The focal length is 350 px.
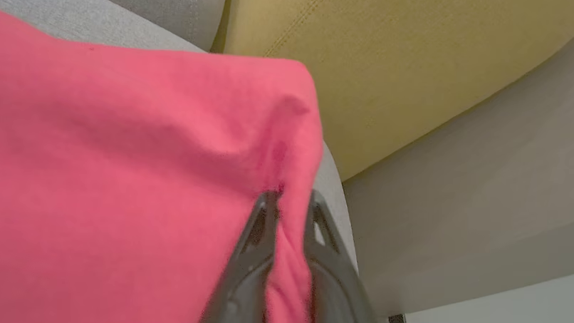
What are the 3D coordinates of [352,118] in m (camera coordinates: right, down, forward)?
(0.089, -0.057, 0.475)

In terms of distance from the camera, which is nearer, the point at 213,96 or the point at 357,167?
the point at 213,96

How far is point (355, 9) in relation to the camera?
0.36 meters

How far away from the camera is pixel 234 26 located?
46.4 centimetres

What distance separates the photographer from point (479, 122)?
0.47m

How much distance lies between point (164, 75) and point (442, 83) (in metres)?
0.39

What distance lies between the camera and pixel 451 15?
35.7 cm

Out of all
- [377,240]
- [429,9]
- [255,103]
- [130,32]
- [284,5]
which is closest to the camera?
[255,103]

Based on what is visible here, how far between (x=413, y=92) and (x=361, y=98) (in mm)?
65

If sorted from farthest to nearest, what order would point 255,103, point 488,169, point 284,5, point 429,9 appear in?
1. point 488,169
2. point 284,5
3. point 429,9
4. point 255,103

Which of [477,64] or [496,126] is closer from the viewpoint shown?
[477,64]

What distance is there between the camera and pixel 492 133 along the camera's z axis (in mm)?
459

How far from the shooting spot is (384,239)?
1.759 ft

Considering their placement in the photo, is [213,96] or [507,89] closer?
[213,96]

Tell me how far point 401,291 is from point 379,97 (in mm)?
315

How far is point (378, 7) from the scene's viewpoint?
352 millimetres

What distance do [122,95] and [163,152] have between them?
2.5 cm

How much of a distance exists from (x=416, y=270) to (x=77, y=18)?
1.585 feet

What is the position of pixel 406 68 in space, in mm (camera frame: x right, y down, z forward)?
(138, -108, 409)

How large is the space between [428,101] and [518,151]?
12.5cm

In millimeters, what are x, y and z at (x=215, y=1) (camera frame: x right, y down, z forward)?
(-89, -199, 440)

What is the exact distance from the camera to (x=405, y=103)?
0.46 metres

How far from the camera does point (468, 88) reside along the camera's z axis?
1.444ft
